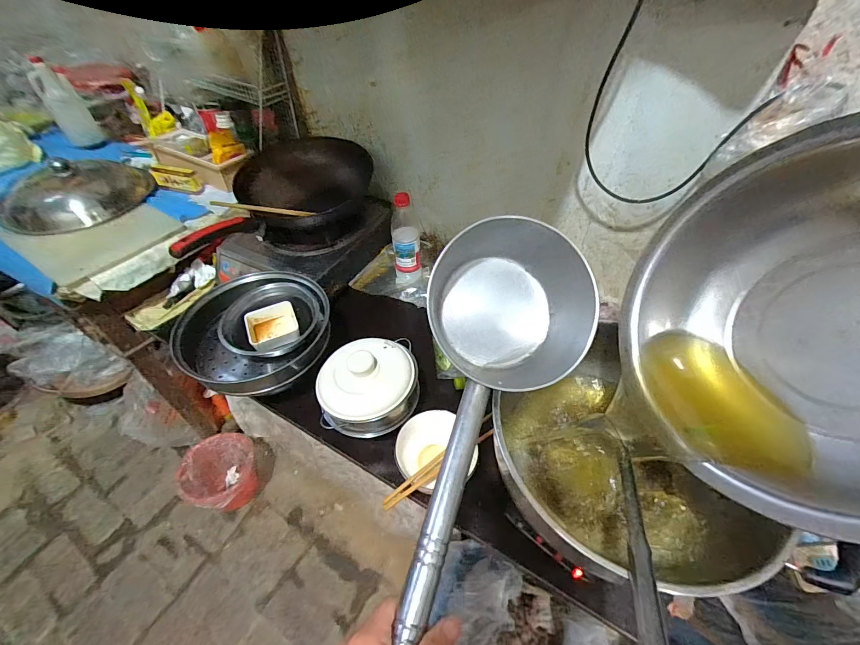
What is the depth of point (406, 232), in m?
0.850
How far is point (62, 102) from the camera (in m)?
1.033
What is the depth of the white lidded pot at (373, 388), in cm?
64.0
